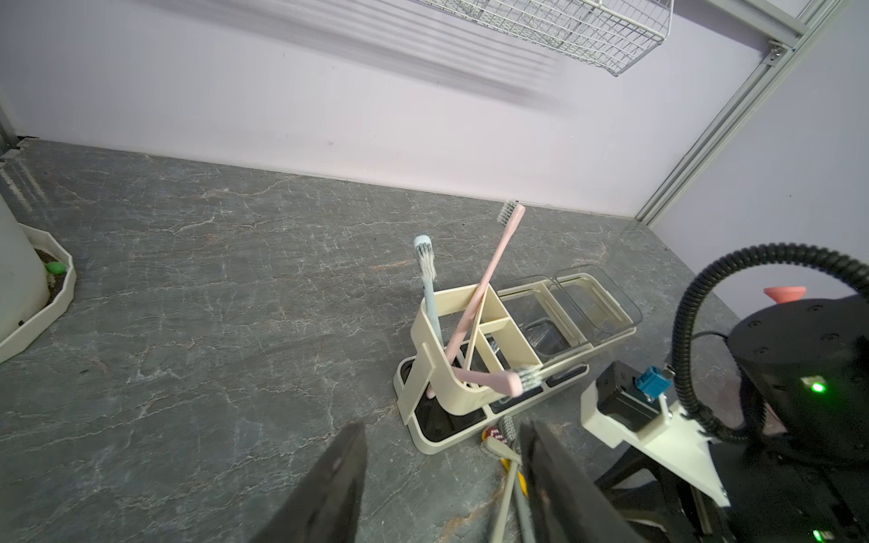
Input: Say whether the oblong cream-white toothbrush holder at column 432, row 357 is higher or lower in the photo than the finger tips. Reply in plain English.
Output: In the photo, the oblong cream-white toothbrush holder at column 432, row 357 appears higher than the finger tips.
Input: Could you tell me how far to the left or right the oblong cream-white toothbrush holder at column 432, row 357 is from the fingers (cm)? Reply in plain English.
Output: It comes to 0.4 centimetres to the left.
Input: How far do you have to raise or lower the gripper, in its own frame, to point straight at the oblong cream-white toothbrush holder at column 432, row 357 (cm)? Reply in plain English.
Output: It's 6.5 centimetres down.
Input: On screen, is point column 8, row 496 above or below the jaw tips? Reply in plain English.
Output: Point column 8, row 496 appears below the jaw tips in the picture.
